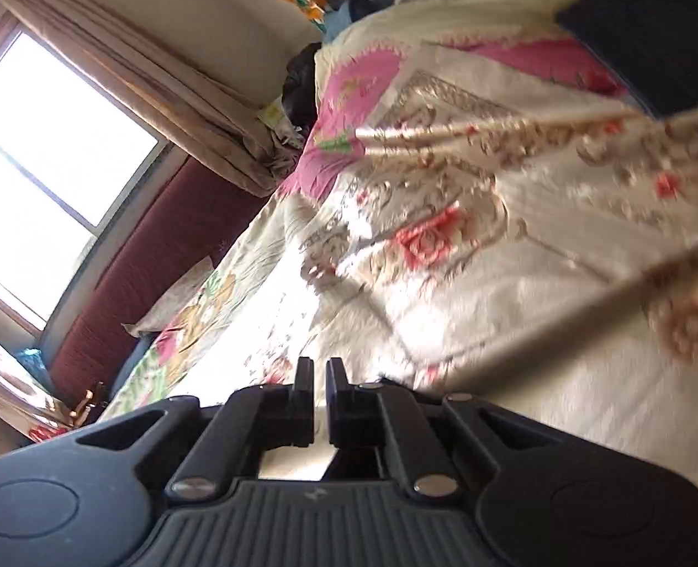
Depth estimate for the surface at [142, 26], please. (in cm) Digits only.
156.2
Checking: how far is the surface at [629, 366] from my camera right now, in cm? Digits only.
18.1
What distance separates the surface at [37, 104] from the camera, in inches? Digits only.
64.6
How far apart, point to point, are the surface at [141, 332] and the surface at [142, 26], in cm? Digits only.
154.2
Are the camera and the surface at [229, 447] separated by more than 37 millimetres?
yes
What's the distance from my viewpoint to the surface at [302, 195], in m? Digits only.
0.726
